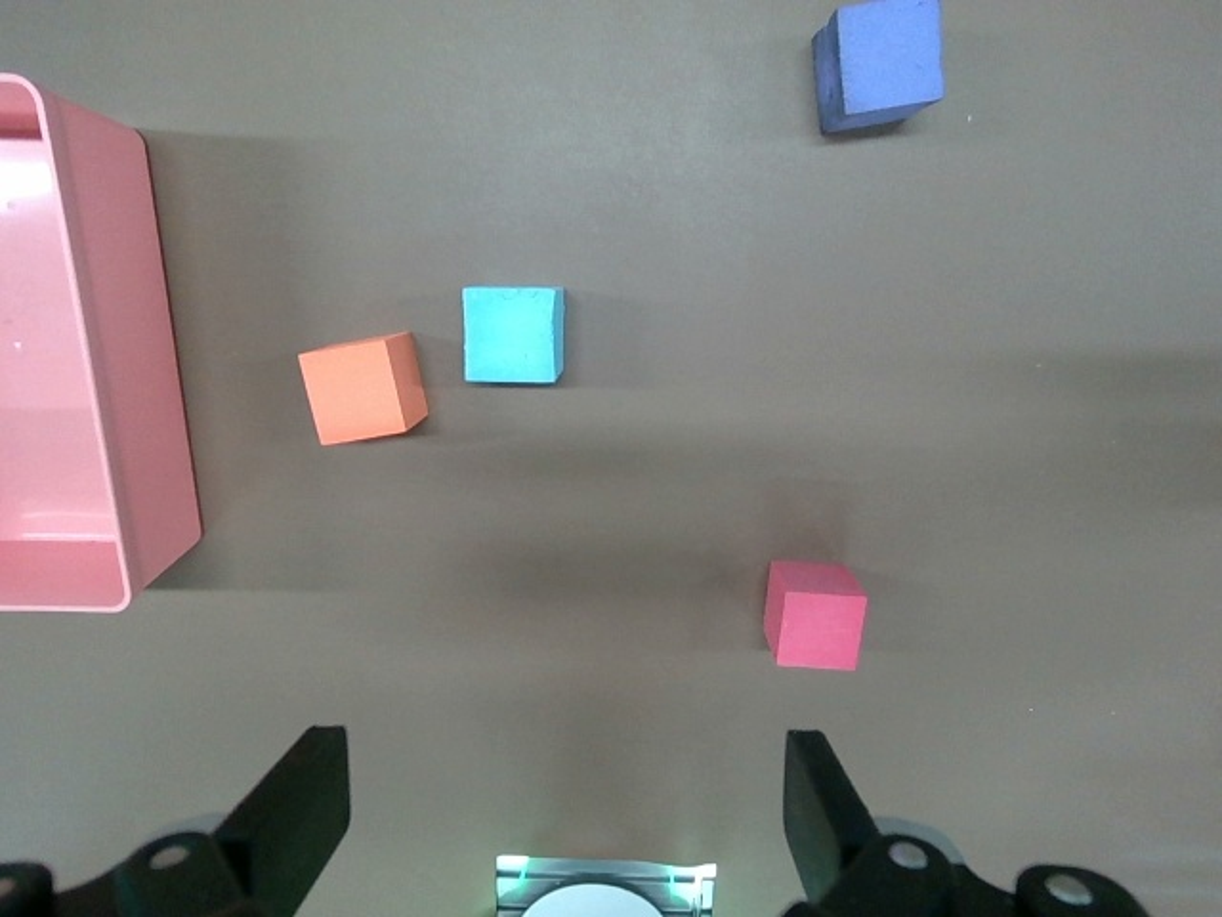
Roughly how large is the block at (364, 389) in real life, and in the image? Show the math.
True size ≈ 7.7 cm
Opposite edges: (311, 400), (421, 378)
Size in pixels = √((421 − 311)² + (400 − 378)²) = 112 px
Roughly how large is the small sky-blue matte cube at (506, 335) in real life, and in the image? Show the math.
True size ≈ 6.2 cm
Opposite edges: (464, 335), (562, 335)
Size in pixels = 562 − 464 = 98 px
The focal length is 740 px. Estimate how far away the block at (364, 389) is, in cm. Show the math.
Depth = focal length × true size ÷ size in pixels = 740 × 7.7 ÷ 112 = 50.9 cm
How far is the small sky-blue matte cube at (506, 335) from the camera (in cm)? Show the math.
Depth = focal length × true size ÷ size in pixels = 740 × 6.2 ÷ 98 = 46.8 cm
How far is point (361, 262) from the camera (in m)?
0.523
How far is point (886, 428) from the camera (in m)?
0.548
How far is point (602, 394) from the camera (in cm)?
54.5
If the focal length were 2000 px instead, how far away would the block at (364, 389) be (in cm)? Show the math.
Depth = focal length × true size ÷ size in pixels = 2000 × 7.7 ÷ 112 = 137.5 cm
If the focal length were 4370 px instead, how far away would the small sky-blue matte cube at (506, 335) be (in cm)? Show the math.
Depth = focal length × true size ÷ size in pixels = 4370 × 6.2 ÷ 98 = 276.5 cm
